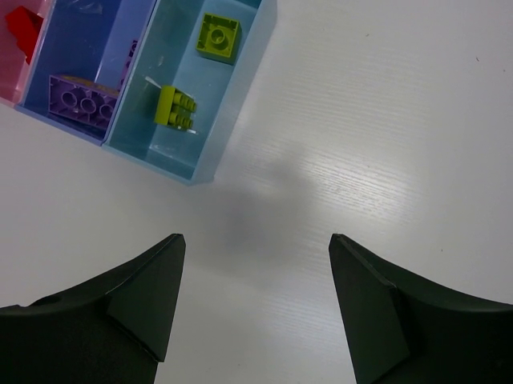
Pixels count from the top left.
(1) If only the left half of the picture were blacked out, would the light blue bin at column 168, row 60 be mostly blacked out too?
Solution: yes
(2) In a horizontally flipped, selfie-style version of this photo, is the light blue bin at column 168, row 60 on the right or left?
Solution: right
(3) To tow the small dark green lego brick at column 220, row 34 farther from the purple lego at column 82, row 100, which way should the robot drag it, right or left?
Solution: right
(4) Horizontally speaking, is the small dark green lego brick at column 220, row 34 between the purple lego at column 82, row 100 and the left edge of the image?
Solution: no
